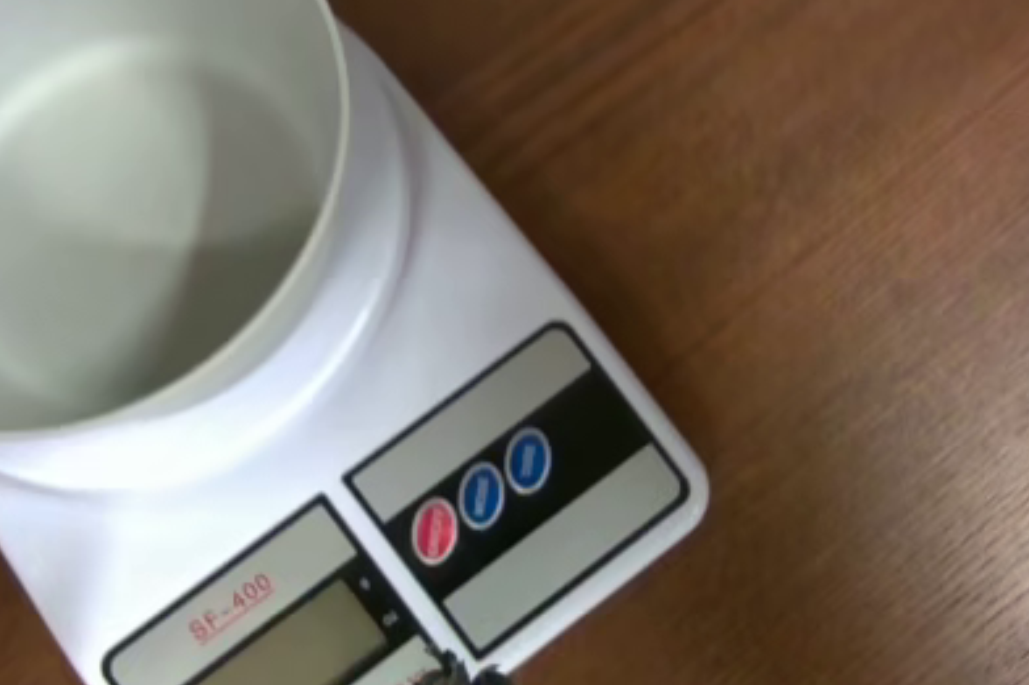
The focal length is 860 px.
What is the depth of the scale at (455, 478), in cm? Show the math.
Real size ≈ 15.2 cm
Opposite edges: (61, 644), (542, 263)
Apparent size = sqrt((542 - 61)^2 + (644 - 263)^2) = 614 px
Depth = focal length * real size / apparent size = 860 * 15.2 / 614 = 21.3 cm
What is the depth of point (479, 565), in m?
0.21
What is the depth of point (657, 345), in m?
0.23
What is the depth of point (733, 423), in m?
0.23
